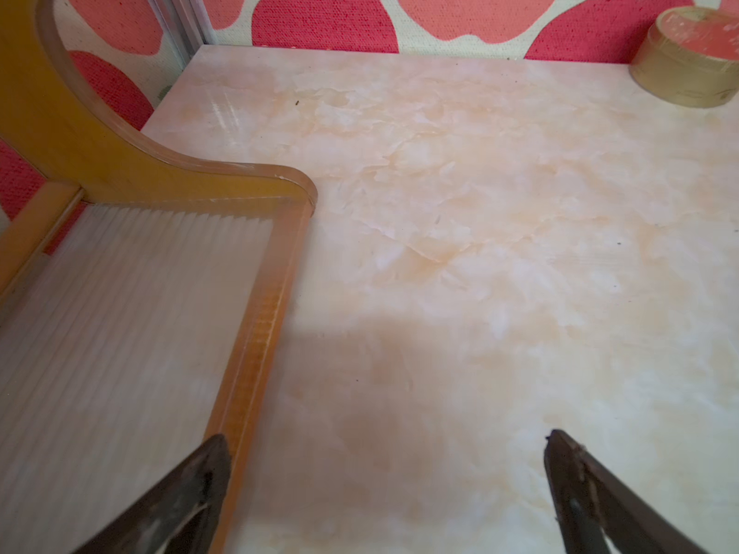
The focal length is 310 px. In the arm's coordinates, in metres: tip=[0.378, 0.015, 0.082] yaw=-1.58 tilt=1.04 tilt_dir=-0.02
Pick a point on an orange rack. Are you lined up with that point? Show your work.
Orange rack: pixel (256, 336)
Spot straight below the gripper: (381, 461)
Offset right in the picture ≈ -0.063 m
Offset up in the picture ≈ 0.050 m
Picture right, in the arm's axes = (cos(yaw), sin(yaw)) = (cos(-1.58), sin(-1.58)) = (-0.009, -1.000)
Picture up, in the arm's axes = (-sin(yaw), cos(yaw)) = (1.000, -0.009)
Move = offset right × picture right + offset up × picture up = -0.063 × (-0.009, -1.000) + 0.050 × (1.000, -0.009) = (0.051, 0.063) m
Target = tip + move = (0.378, 0.015) + (0.051, 0.063) = (0.429, 0.078) m
Distance to move = √(0.051² + 0.063²) = 0.081 m
Lined up (within 0.02 m)? 0.081 ≥ 0.02, so no
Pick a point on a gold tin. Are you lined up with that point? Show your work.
Gold tin: pixel (697, 58)
Spot straight below the gripper: (381, 461)
Offset right in the picture ≈ 0.278 m
Offset up in the picture ≈ 0.281 m
Picture right, in the arm's axes = (cos(yaw), sin(yaw)) = (cos(-1.58), sin(-1.58)) = (-0.009, -1.000)
Picture up, in the arm's axes = (-sin(yaw), cos(yaw)) = (1.000, -0.009)
Move = offset right × picture right + offset up × picture up = 0.278 × (-0.009, -1.000) + 0.281 × (1.000, -0.009) = (0.278, -0.281) m
Target = tip + move = (0.378, 0.015) + (0.278, -0.281) = (0.656, -0.266) m
Distance to move = √(0.278² + (-0.281)²) = 0.395 m
Lined up (within 0.02 m)? 0.395 ≥ 0.02, so no
